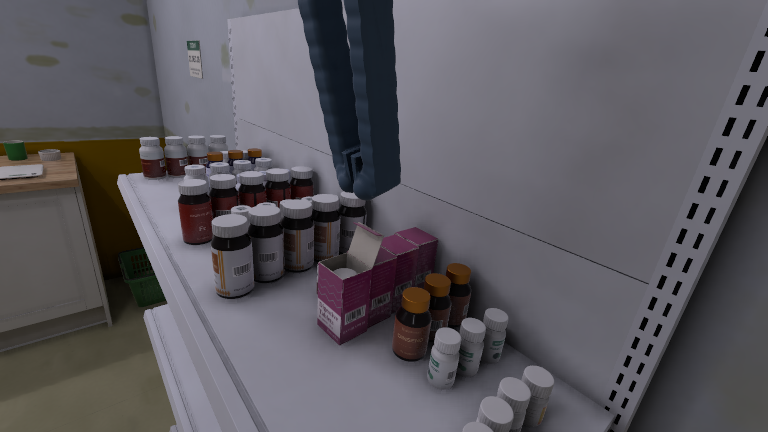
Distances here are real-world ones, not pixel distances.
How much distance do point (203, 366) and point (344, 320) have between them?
17.3cm

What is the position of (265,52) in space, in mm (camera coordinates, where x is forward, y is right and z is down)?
(921, -307, -423)

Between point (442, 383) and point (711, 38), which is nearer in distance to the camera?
point (711, 38)

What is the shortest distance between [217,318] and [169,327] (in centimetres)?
81.7

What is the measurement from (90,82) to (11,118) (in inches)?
16.85

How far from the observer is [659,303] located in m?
0.348

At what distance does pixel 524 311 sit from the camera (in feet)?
1.530

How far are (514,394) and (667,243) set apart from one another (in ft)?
0.668

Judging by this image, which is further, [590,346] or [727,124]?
[590,346]

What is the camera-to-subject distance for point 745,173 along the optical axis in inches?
11.38

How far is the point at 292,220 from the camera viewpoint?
58.8 cm

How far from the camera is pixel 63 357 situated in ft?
6.083

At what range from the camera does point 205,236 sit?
0.681 metres

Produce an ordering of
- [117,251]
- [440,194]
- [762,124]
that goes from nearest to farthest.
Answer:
[762,124] → [440,194] → [117,251]

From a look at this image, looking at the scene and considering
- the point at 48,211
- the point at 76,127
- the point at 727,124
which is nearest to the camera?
the point at 727,124

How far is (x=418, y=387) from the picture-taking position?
1.351ft

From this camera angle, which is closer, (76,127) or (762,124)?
(762,124)

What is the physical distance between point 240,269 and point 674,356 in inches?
21.56

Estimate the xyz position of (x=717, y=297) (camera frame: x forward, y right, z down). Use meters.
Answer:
(0.350, 0.328, 0.080)

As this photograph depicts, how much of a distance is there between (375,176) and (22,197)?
2.149 meters

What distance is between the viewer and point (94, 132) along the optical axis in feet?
7.213

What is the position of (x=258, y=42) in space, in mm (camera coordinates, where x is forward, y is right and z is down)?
(943, -333, -460)

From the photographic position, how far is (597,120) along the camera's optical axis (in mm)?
362
